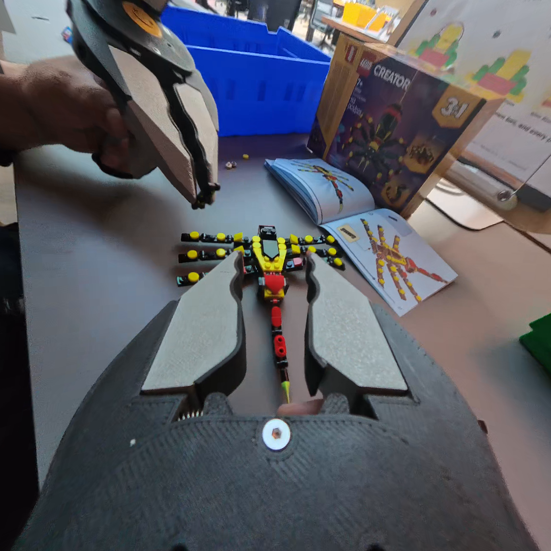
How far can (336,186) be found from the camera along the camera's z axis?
11.63 inches

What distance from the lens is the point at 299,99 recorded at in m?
0.37

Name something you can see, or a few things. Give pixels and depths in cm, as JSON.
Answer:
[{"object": "blue bin", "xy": [253, 80], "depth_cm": 31.2}, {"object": "lego box", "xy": [384, 125], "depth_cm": 28.0}, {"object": "open instruction booklet", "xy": [384, 256], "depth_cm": 25.8}]

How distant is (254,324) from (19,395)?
0.18 m

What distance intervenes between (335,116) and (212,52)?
172 mm

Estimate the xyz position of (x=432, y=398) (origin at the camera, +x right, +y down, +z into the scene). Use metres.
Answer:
(0.041, 0.032, 0.061)

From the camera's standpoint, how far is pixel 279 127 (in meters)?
0.39

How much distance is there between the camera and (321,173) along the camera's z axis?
0.31 metres

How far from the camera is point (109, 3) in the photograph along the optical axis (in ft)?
0.49

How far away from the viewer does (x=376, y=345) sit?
75 millimetres

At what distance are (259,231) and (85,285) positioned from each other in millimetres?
150

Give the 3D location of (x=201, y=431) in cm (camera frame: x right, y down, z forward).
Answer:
(-1.6, 3.4, 5.0)

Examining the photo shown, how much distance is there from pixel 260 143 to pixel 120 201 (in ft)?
0.77

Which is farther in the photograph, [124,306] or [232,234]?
[232,234]

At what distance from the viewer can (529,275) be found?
29.8 cm

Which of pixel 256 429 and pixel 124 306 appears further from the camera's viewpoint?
pixel 124 306

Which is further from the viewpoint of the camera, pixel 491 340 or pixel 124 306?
pixel 491 340

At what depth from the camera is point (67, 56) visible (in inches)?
7.35
